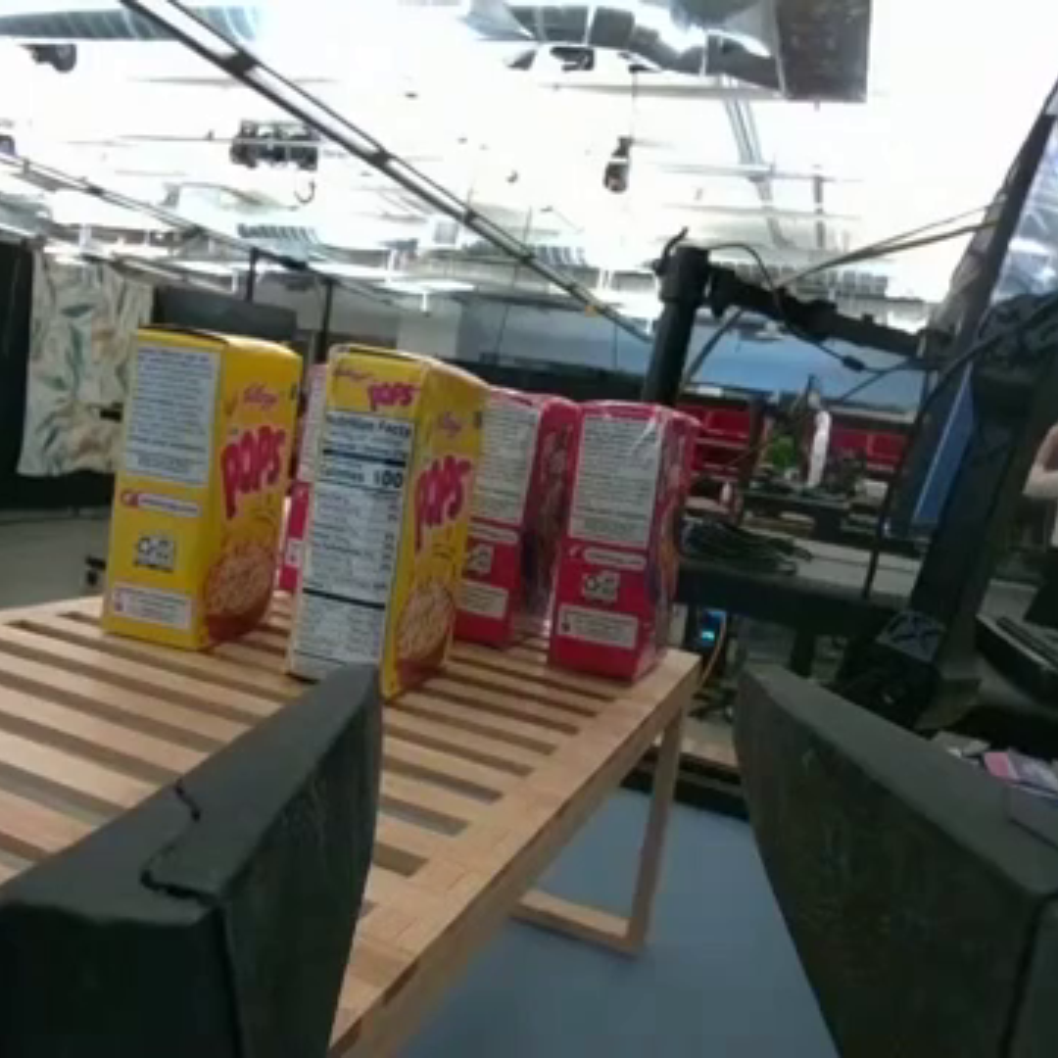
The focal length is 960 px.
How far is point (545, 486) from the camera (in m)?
0.448
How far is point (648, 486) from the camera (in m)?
0.411
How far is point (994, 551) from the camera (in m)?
0.679
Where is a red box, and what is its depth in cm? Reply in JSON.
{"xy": [633, 442], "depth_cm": 41.4}
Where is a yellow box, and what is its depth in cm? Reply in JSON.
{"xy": [210, 415], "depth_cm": 35.8}
